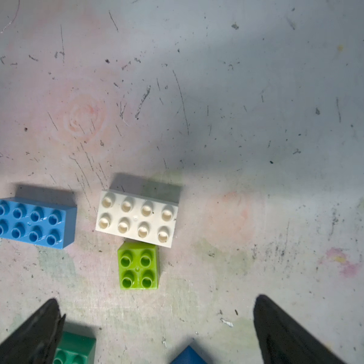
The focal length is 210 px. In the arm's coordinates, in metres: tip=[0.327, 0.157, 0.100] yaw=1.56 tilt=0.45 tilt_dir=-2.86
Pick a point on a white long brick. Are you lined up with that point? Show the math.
White long brick: at (137, 216)
Going straight down, the gripper lands at: (167, 245)
Error right in the image ≈ -0.023 m
Error up in the image ≈ 0.026 m
Image right, in the arm's axes = (cos(yaw), sin(yaw)) = (cos(1.56), sin(1.56)) = (0.011, 1.000)
Image up, in the arm's axes = (-sin(yaw), cos(yaw)) = (-1.000, 0.011)
Move = error right · image right + error up · image up = -0.023 · (0.011, 1.000) + 0.026 · (-1.000, 0.011) = (-0.026, -0.023) m
Target = tip + move = (0.327, 0.157) + (-0.026, -0.023) = (0.301, 0.134) m
Distance to move = √((-0.026)² + (-0.023)²) = 0.035 m
Lined up (within 0.02 m)? 0.035 ≥ 0.02, so no
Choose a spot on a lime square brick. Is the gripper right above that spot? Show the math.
Lime square brick: at (138, 268)
Going straight down, the gripper lands at: (167, 245)
Error right in the image ≈ -0.022 m
Error up in the image ≈ -0.013 m
Image right, in the arm's axes = (cos(yaw), sin(yaw)) = (cos(1.56), sin(1.56)) = (0.011, 1.000)
Image up, in the arm's axes = (-sin(yaw), cos(yaw)) = (-1.000, 0.011)
Move = error right · image right + error up · image up = -0.022 · (0.011, 1.000) + (-0.013) · (-1.000, 0.011) = (0.013, -0.022) m
Target = tip + move = (0.327, 0.157) + (0.013, -0.022) = (0.340, 0.135) m
Distance to move = √(0.013² + (-0.022)²) = 0.026 m
Lined up (within 0.02 m)? 0.026 ≥ 0.02, so no
